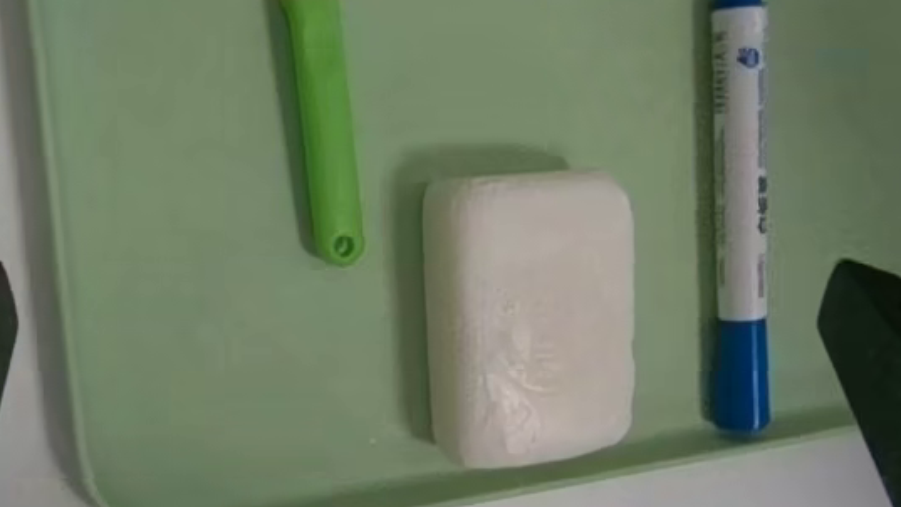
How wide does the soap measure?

62 millimeters

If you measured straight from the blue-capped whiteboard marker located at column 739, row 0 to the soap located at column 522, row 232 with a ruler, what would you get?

107 millimeters

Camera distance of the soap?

311 millimeters

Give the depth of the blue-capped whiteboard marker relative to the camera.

335 millimeters

